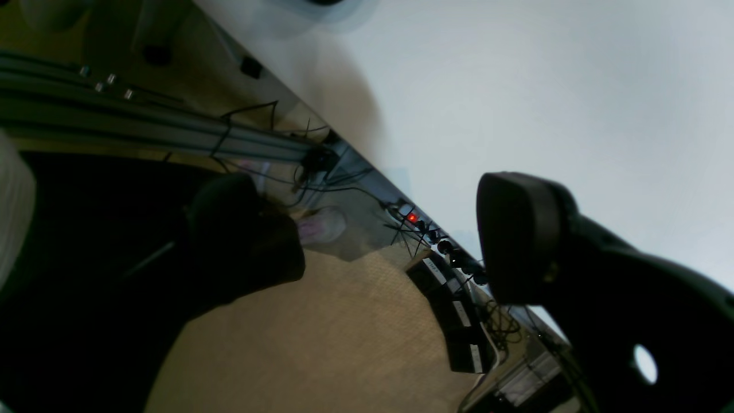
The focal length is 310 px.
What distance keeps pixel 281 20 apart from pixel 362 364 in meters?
1.008

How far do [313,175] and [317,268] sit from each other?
1.037 feet

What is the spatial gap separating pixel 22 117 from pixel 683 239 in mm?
479

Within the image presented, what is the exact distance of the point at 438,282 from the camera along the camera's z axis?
2.932 feet

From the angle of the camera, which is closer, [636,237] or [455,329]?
[636,237]

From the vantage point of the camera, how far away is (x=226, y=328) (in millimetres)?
1159

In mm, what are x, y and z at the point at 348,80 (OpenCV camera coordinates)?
(-15, -85, 204)

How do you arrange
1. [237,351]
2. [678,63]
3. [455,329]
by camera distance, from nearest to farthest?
1. [678,63]
2. [455,329]
3. [237,351]

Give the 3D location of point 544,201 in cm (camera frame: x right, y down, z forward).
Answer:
(3.8, -0.2, 6.8)

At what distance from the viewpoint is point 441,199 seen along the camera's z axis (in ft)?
0.625

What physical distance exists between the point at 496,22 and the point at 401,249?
80.0 centimetres

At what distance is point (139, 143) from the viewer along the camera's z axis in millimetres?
375

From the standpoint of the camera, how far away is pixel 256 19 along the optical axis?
0.722ft

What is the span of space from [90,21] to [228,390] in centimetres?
151.2

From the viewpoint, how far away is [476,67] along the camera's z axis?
182 millimetres

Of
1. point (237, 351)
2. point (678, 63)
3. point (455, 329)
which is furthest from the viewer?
point (237, 351)

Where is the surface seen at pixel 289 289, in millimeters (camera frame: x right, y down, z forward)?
(-283, 274, 1068)

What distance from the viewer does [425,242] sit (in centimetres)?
88.4

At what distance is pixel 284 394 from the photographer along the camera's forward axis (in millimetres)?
1098

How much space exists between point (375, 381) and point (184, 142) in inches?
35.17

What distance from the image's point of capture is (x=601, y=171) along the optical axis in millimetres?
166

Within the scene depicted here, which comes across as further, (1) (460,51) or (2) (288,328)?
(2) (288,328)
